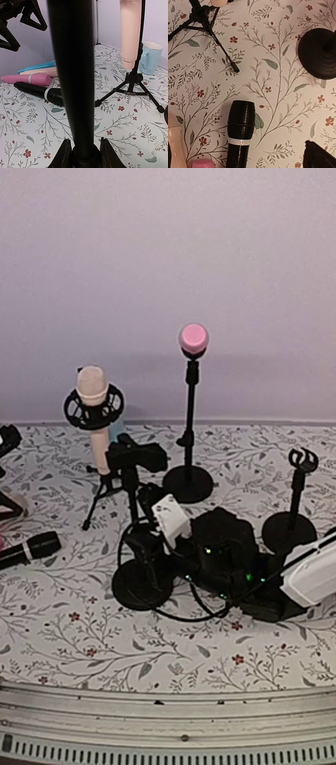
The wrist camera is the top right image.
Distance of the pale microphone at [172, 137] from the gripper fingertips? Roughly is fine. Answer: 8 in.
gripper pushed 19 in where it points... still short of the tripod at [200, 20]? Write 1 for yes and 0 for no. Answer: 0
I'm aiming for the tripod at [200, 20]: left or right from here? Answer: Left.
